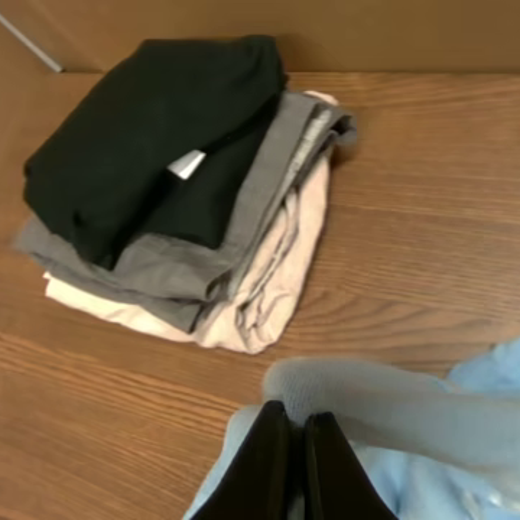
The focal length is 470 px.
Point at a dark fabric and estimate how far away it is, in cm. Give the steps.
Position in the image: (188, 98)
Edge pixels: (78, 251), (272, 39)
Apparent size = √((272 − 78)² + (251 − 39)²) = 287 px
Actual size ≈ 24.7 cm
Depth = focal length × actual size / apparent size = 470 × 24.7 / 287 = 40.4 cm
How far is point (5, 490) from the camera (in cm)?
48.6
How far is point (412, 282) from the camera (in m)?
0.434
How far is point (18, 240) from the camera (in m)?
0.486
